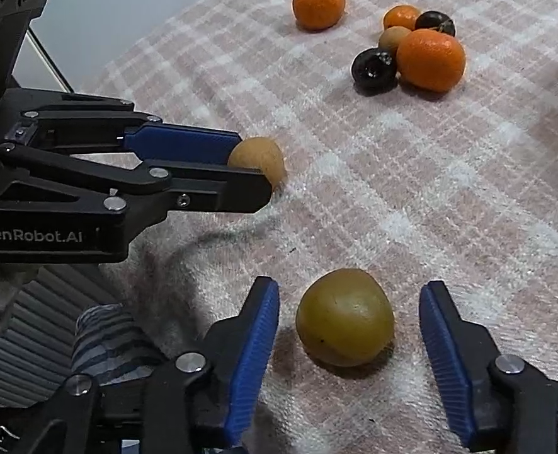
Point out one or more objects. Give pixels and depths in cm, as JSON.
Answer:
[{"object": "soft woven cloth", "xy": [501, 234], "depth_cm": 13.8}, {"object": "smooth olive-yellow fruit", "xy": [344, 318], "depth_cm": 11.6}]

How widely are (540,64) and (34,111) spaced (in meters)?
0.278

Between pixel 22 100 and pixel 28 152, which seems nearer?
pixel 28 152

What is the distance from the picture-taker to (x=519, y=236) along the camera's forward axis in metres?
0.135

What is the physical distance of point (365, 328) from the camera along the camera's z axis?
11.5 cm

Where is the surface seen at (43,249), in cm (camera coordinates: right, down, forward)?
(-7.1, 0.8, 10.1)

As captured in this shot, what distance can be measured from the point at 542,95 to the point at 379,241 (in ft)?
0.419

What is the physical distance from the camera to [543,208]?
136 millimetres

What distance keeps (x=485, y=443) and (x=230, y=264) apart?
12.8cm

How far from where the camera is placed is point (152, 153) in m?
0.179

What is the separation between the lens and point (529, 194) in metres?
0.141

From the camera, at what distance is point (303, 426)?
128 mm

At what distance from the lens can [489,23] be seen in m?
0.211

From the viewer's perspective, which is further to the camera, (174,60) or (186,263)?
(174,60)

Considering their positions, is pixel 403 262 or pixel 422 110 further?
pixel 422 110

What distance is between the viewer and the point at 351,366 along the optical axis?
133 millimetres

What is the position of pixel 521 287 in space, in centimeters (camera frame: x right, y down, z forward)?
(8.9, 2.5, 12.4)

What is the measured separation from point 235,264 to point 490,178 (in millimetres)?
119
